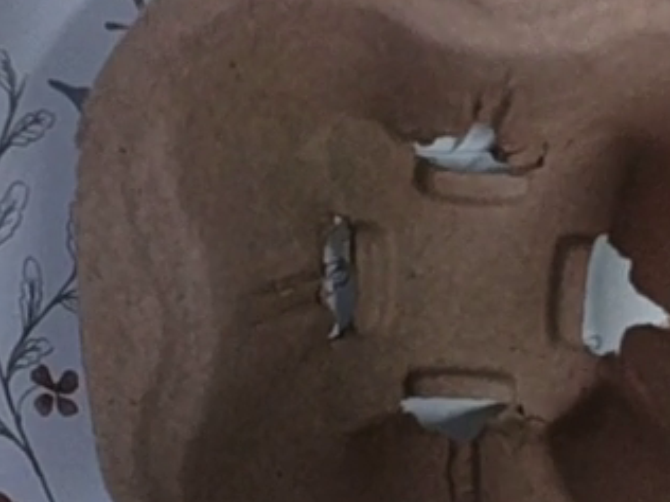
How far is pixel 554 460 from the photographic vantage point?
0.394 feet

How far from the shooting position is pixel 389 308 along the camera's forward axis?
12.8cm

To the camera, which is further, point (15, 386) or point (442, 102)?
point (15, 386)

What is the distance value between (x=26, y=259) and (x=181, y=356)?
6.4 centimetres

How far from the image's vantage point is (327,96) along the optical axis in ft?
0.365

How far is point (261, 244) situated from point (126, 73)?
0.034 m

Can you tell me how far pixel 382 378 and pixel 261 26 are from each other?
68 millimetres

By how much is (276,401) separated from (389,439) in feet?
0.078

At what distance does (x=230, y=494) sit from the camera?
0.332ft

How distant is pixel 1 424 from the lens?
14.3 centimetres

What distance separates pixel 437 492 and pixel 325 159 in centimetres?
5.9

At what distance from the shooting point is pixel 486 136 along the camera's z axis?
0.405 ft

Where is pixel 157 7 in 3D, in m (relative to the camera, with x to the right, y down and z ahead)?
(-0.022, -0.030, 0.084)

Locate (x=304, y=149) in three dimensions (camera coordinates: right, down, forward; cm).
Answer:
(-0.5, -1.7, 12.1)

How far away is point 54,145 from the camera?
13.4 centimetres

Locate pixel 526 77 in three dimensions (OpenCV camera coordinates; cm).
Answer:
(2.4, -2.3, 9.0)

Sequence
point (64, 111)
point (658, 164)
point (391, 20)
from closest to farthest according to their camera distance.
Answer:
point (391, 20) < point (658, 164) < point (64, 111)

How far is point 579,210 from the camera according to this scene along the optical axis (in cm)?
12.1

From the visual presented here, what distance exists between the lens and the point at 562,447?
0.400ft

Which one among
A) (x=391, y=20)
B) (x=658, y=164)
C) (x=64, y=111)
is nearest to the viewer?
(x=391, y=20)

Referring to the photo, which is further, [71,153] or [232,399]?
[71,153]

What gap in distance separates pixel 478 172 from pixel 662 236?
0.110 feet

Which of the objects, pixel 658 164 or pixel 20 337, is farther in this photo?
pixel 20 337
